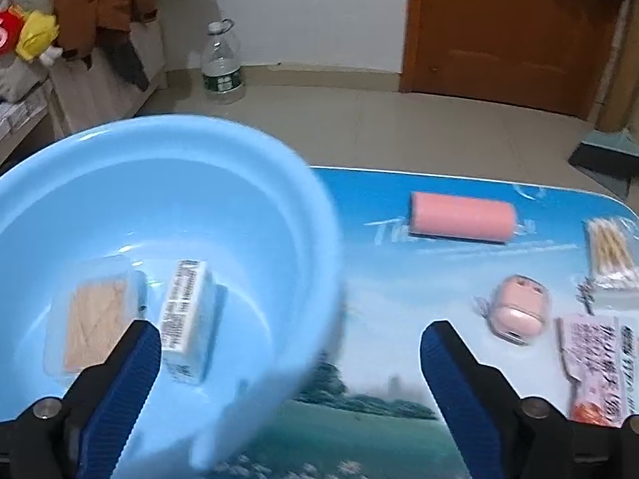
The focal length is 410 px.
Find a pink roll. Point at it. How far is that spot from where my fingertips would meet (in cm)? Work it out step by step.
Where the fingertips would meet: at (293, 326), depth ≈ 12.9 cm
Pink roll: at (475, 218), depth ≈ 29.5 cm
Forward = object depth - fingertip depth = 29.5 - 12.9 = 16.6 cm
Right of the fingertips ≈ 14.3 cm
Down from the fingertips ≈ -3.3 cm
Distance = √(forward² + right² + down²) = √(16.6² + 14.3² + (-3.3)²) = 22.2 cm
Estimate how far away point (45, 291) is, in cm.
26.5
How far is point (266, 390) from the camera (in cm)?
13.6
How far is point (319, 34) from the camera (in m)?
1.463
